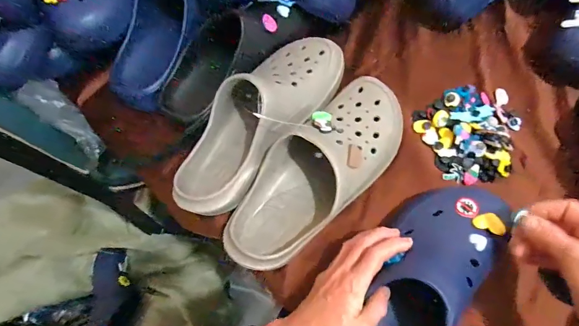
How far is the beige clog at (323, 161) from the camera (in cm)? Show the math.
Edges: (227, 254), (395, 96)
True span ~ 27.9 cm
Apparent span = sqrt((395 - 227)**2 + (254 - 96)**2) = 231 px
Focal length ~ 350 px
Depth = focal length * true span / apparent span = 350 * 27.9 / 231 = 42.3 cm
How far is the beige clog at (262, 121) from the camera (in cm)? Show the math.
Edges: (325, 38), (177, 205)
True span ~ 29.0 cm
Apparent span = sqrt((325 - 177)**2 + (205 - 38)**2) = 223 px
Depth = focal length * true span / apparent span = 350 * 29.0 / 223 = 45.5 cm
